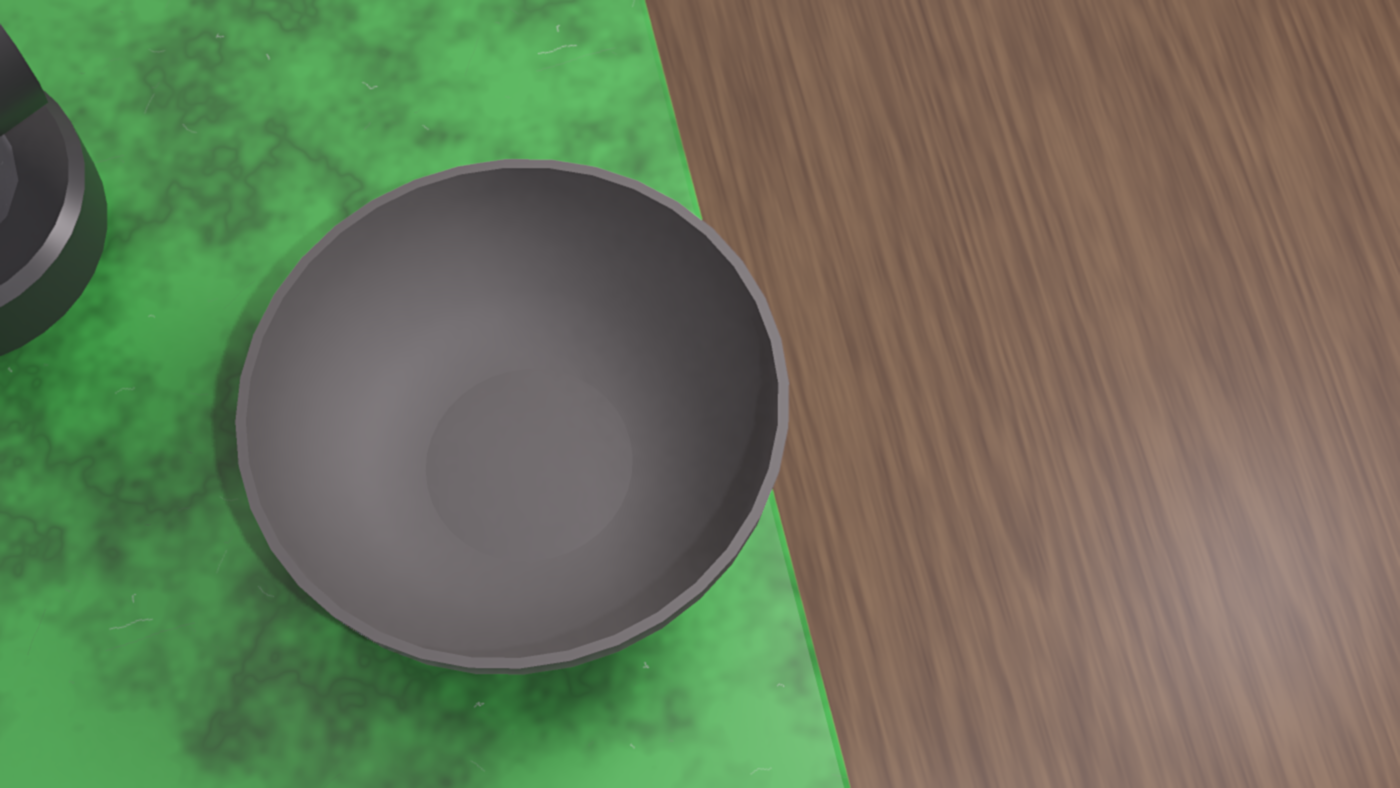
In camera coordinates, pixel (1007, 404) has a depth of 168.5cm.
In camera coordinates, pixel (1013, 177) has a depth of 175.7cm.
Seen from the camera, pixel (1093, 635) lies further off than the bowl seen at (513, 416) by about 87.3cm.
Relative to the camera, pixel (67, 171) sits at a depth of 74.7cm.
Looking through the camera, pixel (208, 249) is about 77.4cm away.
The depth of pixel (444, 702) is 71.0cm.
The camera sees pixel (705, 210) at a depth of 175.6cm.
